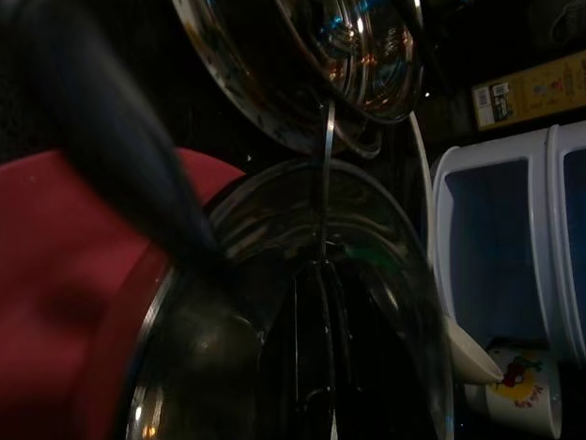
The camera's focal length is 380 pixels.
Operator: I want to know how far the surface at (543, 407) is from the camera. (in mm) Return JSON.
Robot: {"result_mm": 389}
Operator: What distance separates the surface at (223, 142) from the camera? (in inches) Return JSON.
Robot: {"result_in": 7.5}
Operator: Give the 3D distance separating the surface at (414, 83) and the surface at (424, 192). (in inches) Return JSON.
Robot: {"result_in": 5.4}
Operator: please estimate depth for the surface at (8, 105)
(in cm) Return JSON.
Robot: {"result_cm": 12.4}
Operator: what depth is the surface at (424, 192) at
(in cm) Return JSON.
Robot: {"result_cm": 35.9}
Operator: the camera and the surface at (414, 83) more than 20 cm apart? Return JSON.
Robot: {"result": true}
